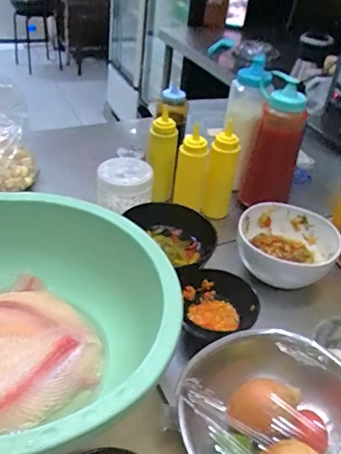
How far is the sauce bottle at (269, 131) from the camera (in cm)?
80.1
